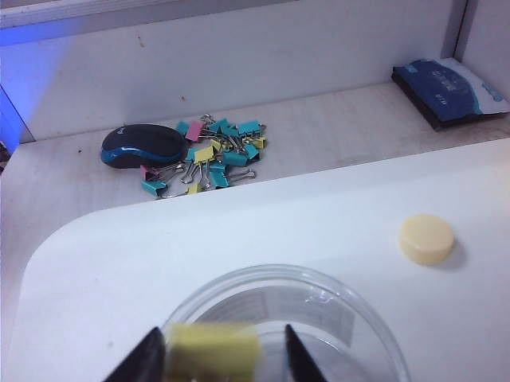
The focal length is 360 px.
sideways offset of the mouse from fingertips:
Left by 128 mm
gripper advance to level with the mouse:
311 mm
